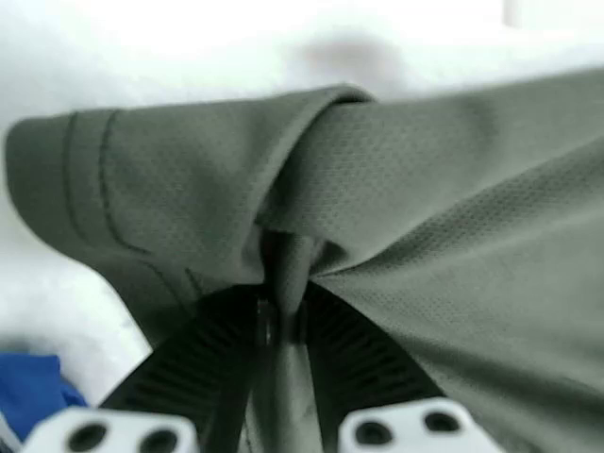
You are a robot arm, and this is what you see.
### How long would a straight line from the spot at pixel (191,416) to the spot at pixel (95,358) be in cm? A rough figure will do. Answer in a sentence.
A string stretched from the spot at pixel (191,416) to the spot at pixel (95,358) would measure 5 cm.

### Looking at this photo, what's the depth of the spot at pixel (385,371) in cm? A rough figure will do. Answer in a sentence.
The spot at pixel (385,371) is at a depth of 9 cm.

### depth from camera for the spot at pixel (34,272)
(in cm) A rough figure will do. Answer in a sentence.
In camera coordinates, the spot at pixel (34,272) has a depth of 10 cm.

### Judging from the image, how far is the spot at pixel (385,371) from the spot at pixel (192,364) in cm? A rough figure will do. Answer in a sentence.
The estimated distance from the spot at pixel (192,364) to the spot at pixel (385,371) is 4 cm.

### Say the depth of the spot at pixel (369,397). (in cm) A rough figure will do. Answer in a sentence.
The camera is separated from the spot at pixel (369,397) by 8 cm.

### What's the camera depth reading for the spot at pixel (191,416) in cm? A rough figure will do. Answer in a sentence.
The spot at pixel (191,416) has a depth from the camera of 8 cm.

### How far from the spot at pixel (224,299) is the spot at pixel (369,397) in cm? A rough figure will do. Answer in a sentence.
The spot at pixel (369,397) and the spot at pixel (224,299) sit about 5 cm from each other.

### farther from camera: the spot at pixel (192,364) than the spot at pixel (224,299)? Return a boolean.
False

